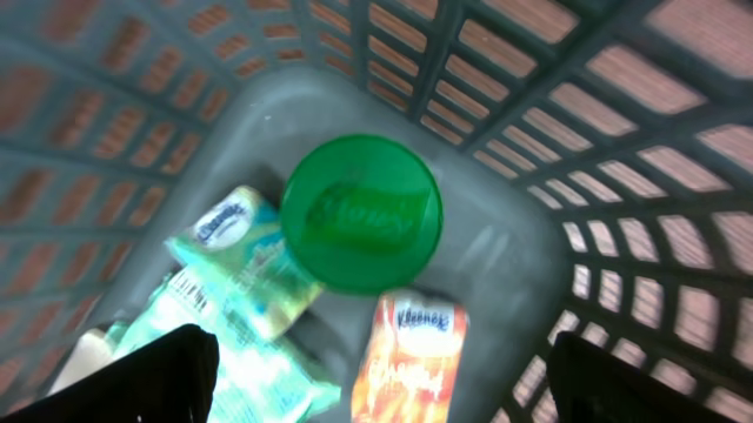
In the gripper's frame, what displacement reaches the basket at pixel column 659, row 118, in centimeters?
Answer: right by 8 centimeters, up by 5 centimeters, forward by 3 centimeters
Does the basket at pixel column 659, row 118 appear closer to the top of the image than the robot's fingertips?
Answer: yep
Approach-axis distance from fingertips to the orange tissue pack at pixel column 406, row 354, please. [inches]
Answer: 3 inches
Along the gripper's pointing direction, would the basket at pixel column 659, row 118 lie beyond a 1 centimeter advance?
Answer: yep
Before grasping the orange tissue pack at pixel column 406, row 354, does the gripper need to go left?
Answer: nope
